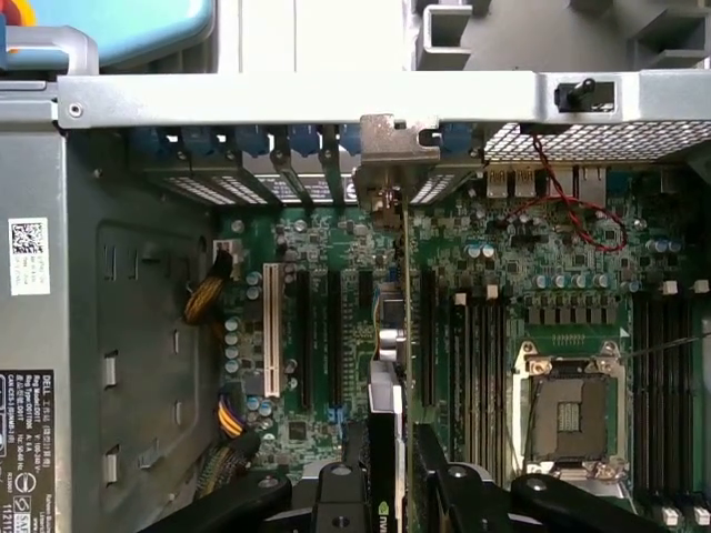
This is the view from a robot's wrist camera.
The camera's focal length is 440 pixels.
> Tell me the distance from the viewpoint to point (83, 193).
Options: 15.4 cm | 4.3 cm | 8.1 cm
15.4 cm
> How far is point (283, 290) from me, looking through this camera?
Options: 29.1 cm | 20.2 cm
29.1 cm
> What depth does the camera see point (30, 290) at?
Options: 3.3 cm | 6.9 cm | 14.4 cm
14.4 cm
